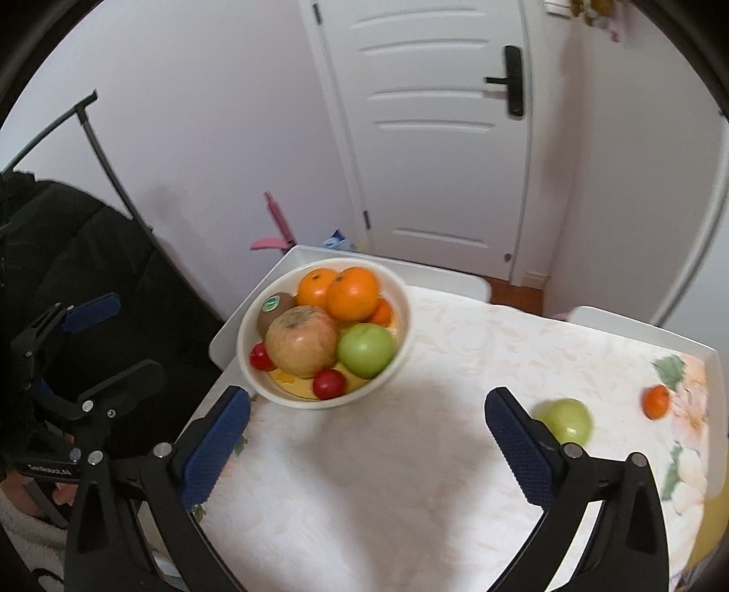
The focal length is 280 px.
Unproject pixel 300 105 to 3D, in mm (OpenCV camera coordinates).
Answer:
(-243, -766, 824)

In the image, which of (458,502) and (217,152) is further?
(217,152)

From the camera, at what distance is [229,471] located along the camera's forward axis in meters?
0.225

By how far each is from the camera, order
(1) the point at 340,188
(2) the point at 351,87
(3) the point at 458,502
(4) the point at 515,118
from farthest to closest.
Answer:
1. (1) the point at 340,188
2. (2) the point at 351,87
3. (4) the point at 515,118
4. (3) the point at 458,502

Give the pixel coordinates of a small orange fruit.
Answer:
[656,402]

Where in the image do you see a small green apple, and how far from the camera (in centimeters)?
(567, 421), 15.9 centimeters

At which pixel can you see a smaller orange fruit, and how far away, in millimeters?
(382, 313), 286 millimeters

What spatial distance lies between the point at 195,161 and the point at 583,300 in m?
1.133

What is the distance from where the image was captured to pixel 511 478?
0.180 meters

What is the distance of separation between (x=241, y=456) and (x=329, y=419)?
10.2cm

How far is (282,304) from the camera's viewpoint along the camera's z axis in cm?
30.5

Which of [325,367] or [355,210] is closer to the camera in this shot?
[325,367]

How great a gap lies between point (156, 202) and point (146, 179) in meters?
0.069

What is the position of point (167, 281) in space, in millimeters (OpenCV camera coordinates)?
(-412, -61, 479)

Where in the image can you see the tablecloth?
(410, 456)

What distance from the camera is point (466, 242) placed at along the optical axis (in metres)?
1.229

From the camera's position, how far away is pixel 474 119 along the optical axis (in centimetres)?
78.3

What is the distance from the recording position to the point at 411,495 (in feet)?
0.629

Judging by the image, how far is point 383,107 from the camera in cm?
89.0

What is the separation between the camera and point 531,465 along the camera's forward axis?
0.065 meters

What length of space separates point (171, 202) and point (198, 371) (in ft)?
1.414
